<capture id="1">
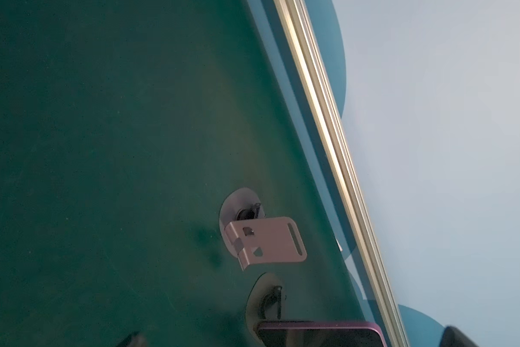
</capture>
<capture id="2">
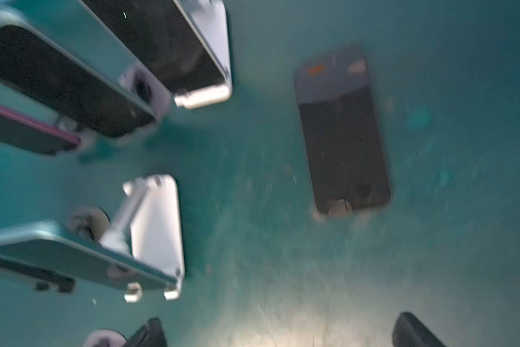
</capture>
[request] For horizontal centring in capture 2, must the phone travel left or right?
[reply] right
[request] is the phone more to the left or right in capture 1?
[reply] right
